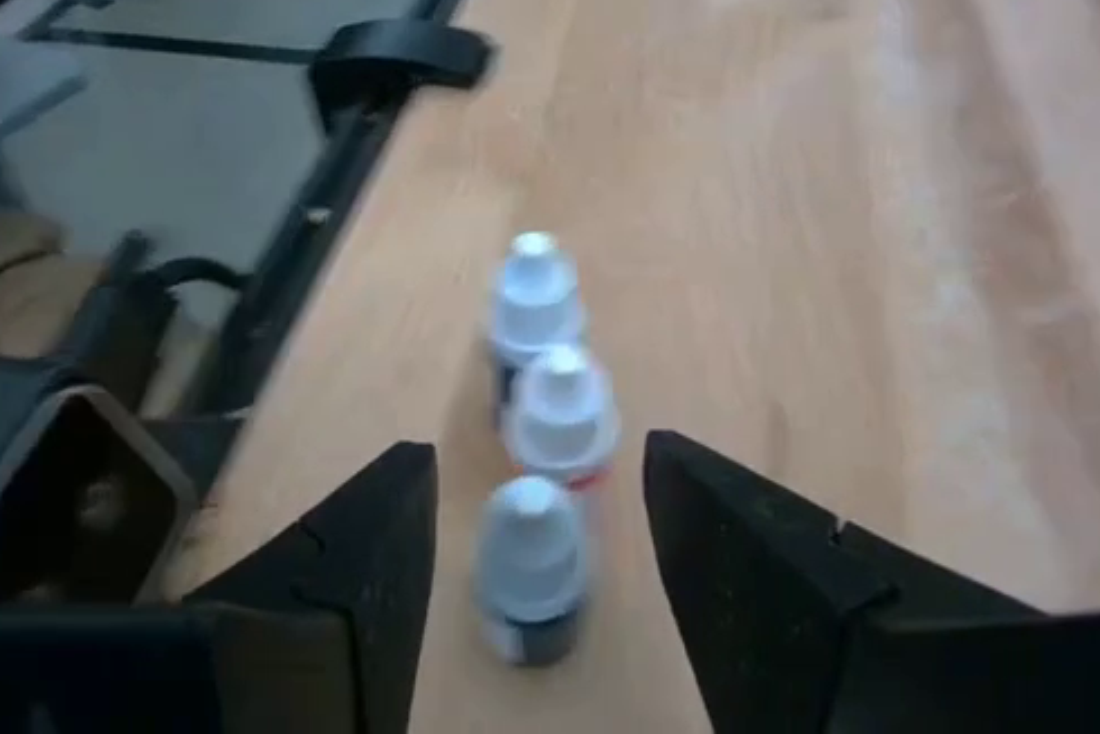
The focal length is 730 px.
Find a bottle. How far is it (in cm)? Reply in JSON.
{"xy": [530, 575], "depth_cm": 10.2}
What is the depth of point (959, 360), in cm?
16.4
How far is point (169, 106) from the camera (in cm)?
175.4
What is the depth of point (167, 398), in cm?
16.4
